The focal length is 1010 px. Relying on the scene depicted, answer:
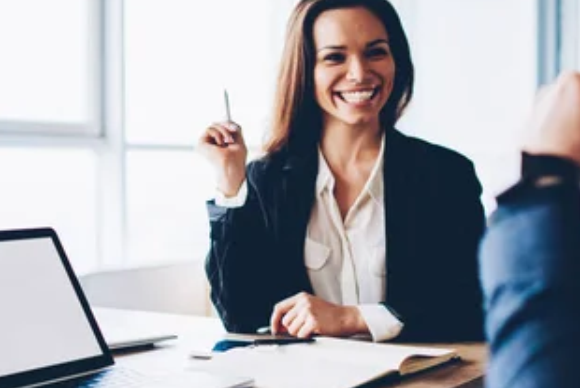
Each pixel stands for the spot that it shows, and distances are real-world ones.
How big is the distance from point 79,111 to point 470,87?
10.1 feet

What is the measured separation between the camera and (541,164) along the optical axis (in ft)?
2.41

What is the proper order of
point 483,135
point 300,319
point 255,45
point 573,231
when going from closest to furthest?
point 573,231 → point 300,319 → point 255,45 → point 483,135

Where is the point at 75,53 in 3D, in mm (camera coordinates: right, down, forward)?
(-898, -587, 4282)

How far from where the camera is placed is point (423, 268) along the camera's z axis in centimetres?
192

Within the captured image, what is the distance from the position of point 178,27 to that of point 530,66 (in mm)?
2514

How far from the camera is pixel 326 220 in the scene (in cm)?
204

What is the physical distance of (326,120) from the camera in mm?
2212

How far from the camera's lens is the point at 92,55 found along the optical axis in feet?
14.1

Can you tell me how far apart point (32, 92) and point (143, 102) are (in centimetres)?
60

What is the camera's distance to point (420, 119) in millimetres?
6728

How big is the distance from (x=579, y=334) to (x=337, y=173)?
1.49m

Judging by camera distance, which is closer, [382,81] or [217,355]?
[217,355]

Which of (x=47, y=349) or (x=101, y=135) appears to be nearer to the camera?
(x=47, y=349)

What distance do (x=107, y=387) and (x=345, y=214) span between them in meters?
0.93

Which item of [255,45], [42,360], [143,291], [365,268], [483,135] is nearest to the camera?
[42,360]

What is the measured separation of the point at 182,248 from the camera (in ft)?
15.8

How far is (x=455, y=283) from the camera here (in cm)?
184

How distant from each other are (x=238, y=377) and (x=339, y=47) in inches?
41.5

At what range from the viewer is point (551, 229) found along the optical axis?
685 millimetres

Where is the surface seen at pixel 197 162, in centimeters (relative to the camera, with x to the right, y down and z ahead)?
(-45, -15, 491)

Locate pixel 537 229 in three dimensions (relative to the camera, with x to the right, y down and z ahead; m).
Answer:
(0.17, 0.02, 0.69)

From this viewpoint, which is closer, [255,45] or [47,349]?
[47,349]
